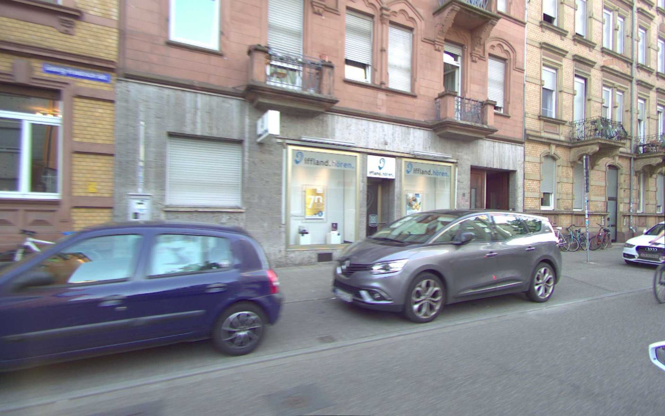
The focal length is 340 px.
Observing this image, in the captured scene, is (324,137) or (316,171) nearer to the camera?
(324,137)

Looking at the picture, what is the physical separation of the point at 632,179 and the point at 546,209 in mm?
7926

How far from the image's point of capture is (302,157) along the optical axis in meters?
9.64

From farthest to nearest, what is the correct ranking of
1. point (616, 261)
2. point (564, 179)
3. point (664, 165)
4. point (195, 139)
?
point (664, 165)
point (564, 179)
point (616, 261)
point (195, 139)

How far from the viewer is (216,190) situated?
832 centimetres

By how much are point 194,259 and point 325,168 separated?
22.9 ft

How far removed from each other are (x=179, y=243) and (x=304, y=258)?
5.60 m

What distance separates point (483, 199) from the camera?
14.3m

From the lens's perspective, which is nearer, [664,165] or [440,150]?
[440,150]

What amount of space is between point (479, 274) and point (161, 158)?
6.81 meters

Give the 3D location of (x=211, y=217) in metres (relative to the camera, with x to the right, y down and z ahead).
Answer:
(-2.92, 0.16, 8.02)

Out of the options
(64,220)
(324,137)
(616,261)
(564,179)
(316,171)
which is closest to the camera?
(64,220)

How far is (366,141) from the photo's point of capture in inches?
393

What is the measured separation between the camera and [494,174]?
45.4 ft

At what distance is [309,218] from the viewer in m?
9.97

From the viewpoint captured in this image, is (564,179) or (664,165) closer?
(564,179)

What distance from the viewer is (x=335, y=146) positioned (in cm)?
947

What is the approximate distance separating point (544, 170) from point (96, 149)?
615 inches

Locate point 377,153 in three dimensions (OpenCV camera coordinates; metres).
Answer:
(1.25, -1.62, 10.11)

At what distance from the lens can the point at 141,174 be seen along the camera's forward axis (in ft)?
24.1

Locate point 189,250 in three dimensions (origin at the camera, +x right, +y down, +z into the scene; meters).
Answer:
(-1.59, 0.42, 3.72)

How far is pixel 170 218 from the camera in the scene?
7.64 m

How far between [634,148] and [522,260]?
16.6 m
